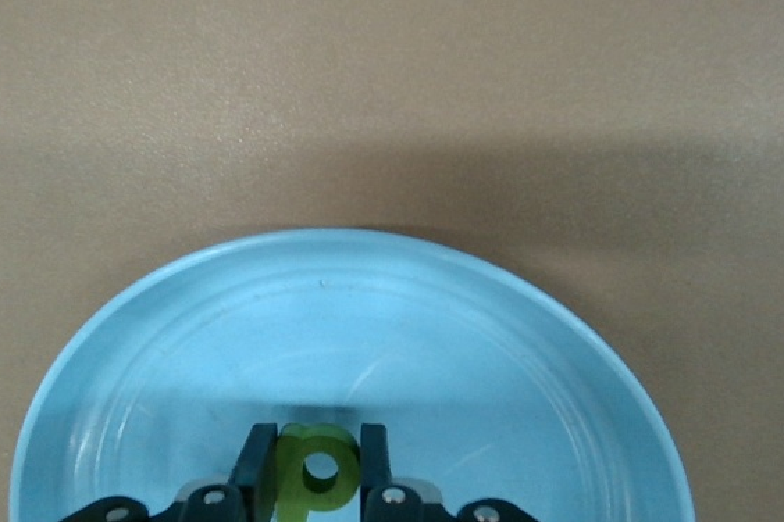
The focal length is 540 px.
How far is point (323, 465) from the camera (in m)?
0.16
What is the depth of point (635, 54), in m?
0.15
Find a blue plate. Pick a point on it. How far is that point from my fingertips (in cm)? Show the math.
Where the fingertips would meet: at (316, 476), depth ≈ 16.4 cm
Blue plate: at (348, 328), depth ≈ 16.4 cm
Ahead = object depth − fingertip depth = 16.4 − 16.4 = 0.0 cm
Right of the fingertips ≈ 1.0 cm
Down from the fingertips ≈ -4.5 cm
Distance = √(ahead² + right² + down²) = √(0.0² + 1.0² + (-4.5)²) = 4.6 cm
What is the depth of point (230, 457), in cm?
17.7
